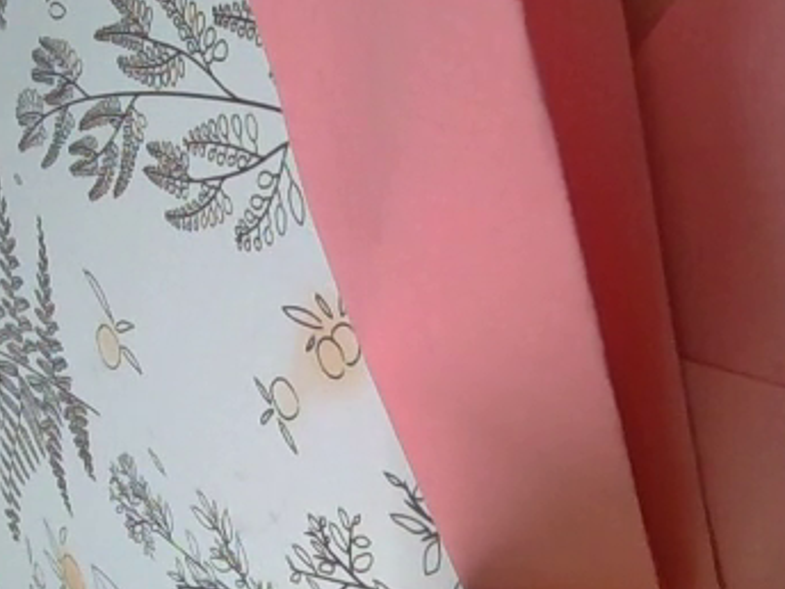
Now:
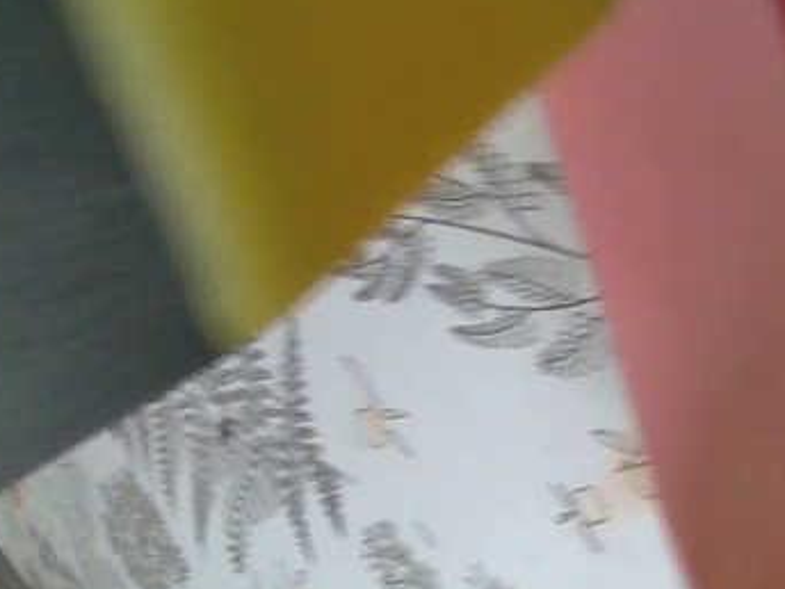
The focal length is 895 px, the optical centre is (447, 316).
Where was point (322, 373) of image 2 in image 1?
[67, 292]
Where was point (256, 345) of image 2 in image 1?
[16, 272]
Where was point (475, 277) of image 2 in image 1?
[179, 150]
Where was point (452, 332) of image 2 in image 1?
[165, 219]
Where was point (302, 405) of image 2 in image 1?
[53, 333]
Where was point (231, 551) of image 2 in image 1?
[9, 516]
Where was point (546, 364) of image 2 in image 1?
[242, 237]
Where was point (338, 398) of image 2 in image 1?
[82, 318]
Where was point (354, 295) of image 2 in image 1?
[88, 195]
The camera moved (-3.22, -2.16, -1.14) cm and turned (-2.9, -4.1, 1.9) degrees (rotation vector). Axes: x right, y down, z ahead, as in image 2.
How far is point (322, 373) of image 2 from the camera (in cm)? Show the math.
Match in image 1: (67, 292)
Lens distortion: small
Without the rotation = (67, 292) rotated by (2.9, 4.1, -1.9) degrees = (138, 259)
Parallax in x = 138 - 322 = -184 px
Pixels from centre = 138 - 447 = -309 px
Depth = (focal length * move right - pixels from centre * move ahead) / parallax = (895 * (-3.22) - (-309) * (-1.14)) / (-184) = (-2881.9 - 352.26) / (-184) = -3234.16 / (-184) = 17.6 cm
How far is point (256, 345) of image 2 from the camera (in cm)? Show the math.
Match in image 1: (16, 272)
Lens distortion: small
Without the rotation = (16, 272) rotated by (2.9, 4.1, -1.9) degrees = (89, 241)
Parallax in x = 89 - 256 = -167 px
Pixels from centre = 89 - 447 = -358 px
Depth = (focal length * move right - pixels from centre * move ahead) / parallax = (895 * (-3.22) - (-358) * (-1.14)) / (-167) = (-2881.9 - 408.12) / (-167) = -3290.02 / (-167) = 19.7 cm
